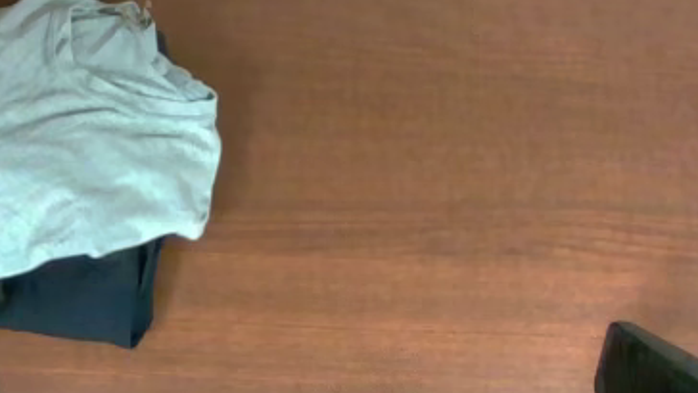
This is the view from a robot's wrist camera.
What's the depth to the surface at x=349, y=307? -> 50.9 centimetres.
What's the depth to the surface at x=566, y=31? -> 60.4 centimetres.
What's the depth to the surface at x=265, y=148? -> 53.3 centimetres.
